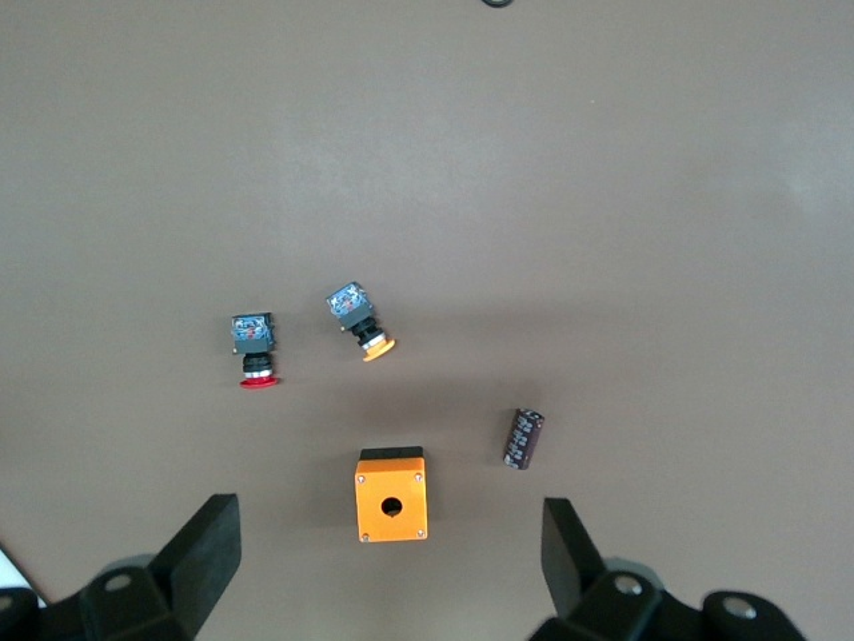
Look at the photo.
Input: Confirm or deny: the orange box @ (390, 480) is wider than 20 centimetres.
Output: Nope
Input: Work out how far the orange box @ (390, 480) is from the camera's viewpoint. Answer in cm.
Output: 52.9
